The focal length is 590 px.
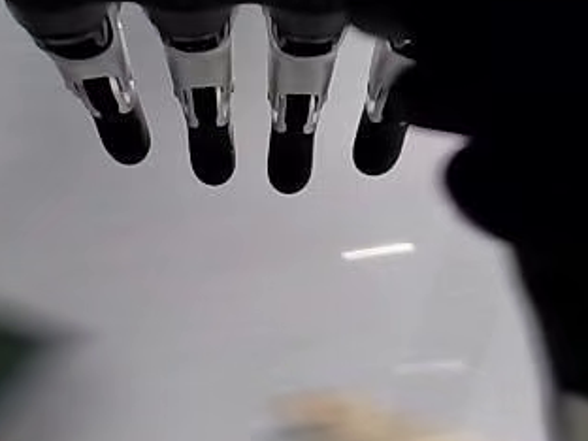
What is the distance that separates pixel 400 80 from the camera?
0.224 feet

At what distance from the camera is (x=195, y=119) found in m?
0.164

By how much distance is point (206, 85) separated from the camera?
0.154 metres

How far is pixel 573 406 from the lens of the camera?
102 mm

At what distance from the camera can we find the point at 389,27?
62mm
